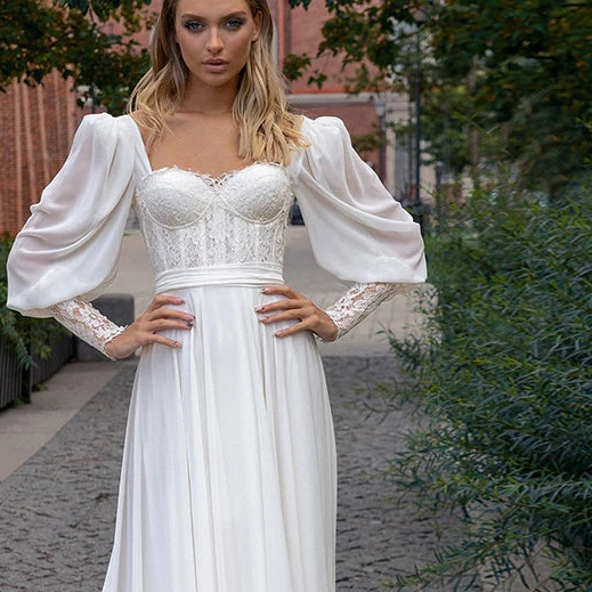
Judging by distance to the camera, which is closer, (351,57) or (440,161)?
(351,57)

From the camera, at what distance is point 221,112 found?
3866mm

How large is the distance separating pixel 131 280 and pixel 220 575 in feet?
86.0

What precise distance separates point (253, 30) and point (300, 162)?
0.30 m

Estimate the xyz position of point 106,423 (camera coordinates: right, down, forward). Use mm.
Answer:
(-1507, 1015, 13792)

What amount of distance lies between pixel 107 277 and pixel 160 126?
38cm

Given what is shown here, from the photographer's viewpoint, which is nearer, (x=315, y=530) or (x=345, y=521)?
(x=315, y=530)

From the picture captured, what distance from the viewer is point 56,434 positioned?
1327 cm

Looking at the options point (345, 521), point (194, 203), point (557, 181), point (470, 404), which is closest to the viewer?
point (194, 203)

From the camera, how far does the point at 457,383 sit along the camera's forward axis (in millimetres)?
6662

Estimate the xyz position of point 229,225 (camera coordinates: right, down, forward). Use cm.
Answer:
(-14, -15, 379)

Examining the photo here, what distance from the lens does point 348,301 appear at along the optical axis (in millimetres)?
3973

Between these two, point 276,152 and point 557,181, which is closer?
point 276,152

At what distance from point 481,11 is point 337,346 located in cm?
671

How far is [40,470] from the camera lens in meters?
11.4

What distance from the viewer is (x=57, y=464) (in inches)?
459

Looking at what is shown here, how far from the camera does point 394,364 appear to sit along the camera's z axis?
17.6 m

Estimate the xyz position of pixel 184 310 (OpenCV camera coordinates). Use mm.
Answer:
(-243, 32, 3793)

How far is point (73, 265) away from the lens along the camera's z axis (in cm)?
395

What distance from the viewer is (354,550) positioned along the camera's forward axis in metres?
8.70

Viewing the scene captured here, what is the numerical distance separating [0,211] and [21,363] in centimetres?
2382

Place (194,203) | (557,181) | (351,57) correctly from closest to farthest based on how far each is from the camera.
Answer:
1. (194,203)
2. (351,57)
3. (557,181)

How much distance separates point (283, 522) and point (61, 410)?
444 inches
